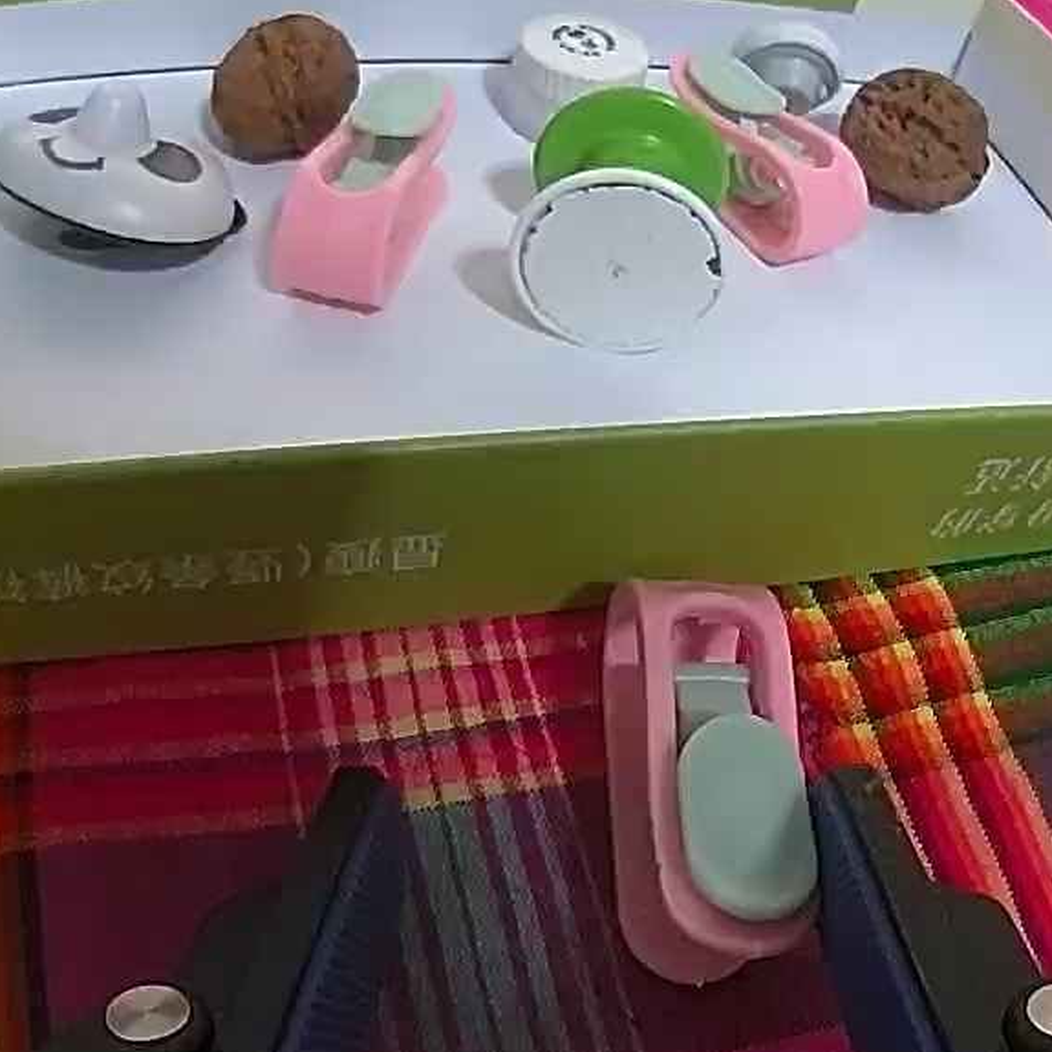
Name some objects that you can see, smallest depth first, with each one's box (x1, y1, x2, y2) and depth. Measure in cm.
1. pink clip: [604, 582, 812, 986], 11.0 cm
2. pink clip: [269, 77, 456, 309], 16.4 cm
3. white round cap: [510, 166, 726, 353], 16.7 cm
4. green round lid: [532, 86, 728, 207], 17.7 cm
5. pink clip: [673, 55, 869, 265], 19.3 cm
6. white round cap: [512, 13, 649, 137], 20.6 cm

